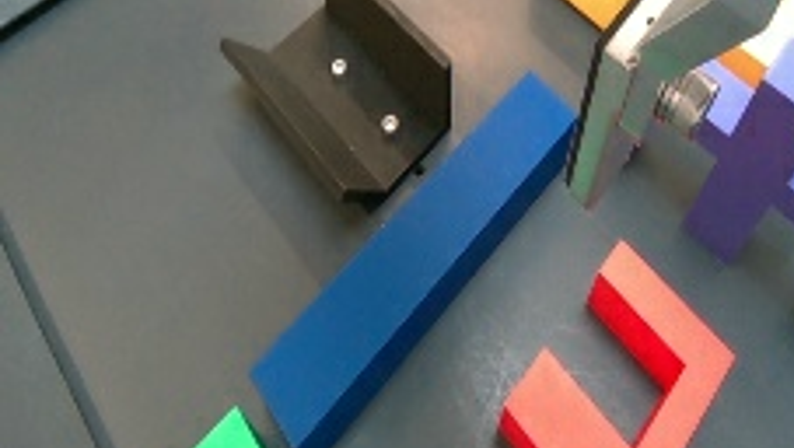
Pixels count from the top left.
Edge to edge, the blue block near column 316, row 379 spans 48 millimetres.
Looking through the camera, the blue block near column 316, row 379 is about 252 millimetres away.
